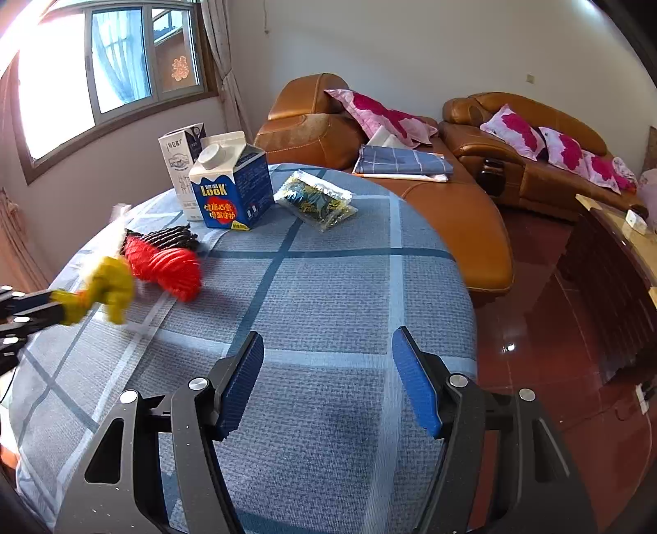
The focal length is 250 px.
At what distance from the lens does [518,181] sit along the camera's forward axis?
123.4cm

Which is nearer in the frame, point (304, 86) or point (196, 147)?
point (196, 147)

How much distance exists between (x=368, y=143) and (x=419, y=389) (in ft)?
3.978

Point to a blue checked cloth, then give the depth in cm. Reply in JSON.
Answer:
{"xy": [329, 288], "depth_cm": 19.6}

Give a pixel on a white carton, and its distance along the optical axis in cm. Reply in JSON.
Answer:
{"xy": [179, 160], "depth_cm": 26.4}

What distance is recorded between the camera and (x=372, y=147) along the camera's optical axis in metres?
1.020

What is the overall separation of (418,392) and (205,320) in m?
0.169

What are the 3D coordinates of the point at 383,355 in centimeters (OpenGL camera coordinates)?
(3.5, -5.1, -14.3)

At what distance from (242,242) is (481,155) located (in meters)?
1.580

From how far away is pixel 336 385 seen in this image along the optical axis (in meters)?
0.133

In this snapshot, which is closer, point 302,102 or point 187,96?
point 302,102

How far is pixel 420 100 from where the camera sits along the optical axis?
185.2 centimetres

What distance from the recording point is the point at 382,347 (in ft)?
0.483

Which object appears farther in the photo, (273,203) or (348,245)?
(273,203)

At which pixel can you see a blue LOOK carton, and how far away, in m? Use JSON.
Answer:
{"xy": [232, 185], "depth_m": 0.251}

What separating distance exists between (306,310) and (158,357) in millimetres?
126

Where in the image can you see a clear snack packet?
(316, 199)

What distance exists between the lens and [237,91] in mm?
1896

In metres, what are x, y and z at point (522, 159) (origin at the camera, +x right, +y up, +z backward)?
(1.301, 0.720, -1.171)

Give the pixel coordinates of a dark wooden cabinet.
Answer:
(616, 279)

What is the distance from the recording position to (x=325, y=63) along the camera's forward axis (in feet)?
5.858

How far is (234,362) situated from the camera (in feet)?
0.280

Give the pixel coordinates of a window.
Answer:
[103, 74]
